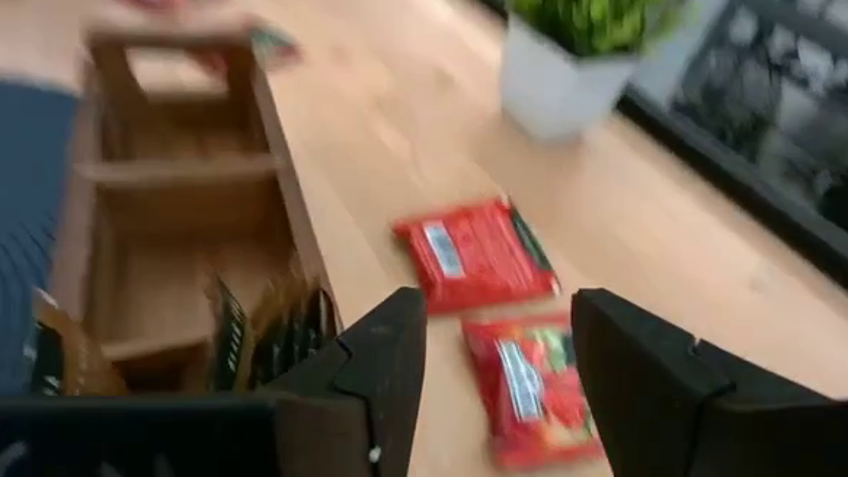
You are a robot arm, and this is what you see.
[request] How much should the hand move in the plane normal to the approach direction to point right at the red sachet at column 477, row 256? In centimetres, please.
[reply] 0.2 centimetres right, 5.5 centimetres down
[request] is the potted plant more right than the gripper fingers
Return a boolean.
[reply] true
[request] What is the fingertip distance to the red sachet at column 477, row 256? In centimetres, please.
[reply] 14.7 centimetres
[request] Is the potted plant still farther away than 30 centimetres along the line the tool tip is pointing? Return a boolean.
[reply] false
